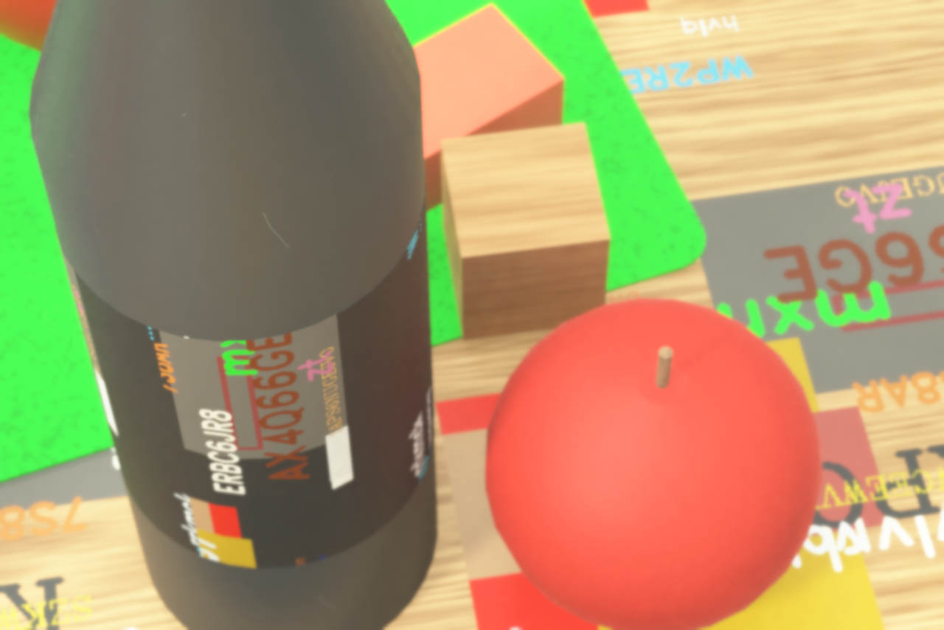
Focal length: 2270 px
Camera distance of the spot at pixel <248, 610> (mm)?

426 mm

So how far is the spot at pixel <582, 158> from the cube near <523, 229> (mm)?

22 mm

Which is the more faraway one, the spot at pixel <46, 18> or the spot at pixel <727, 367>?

The spot at pixel <46, 18>

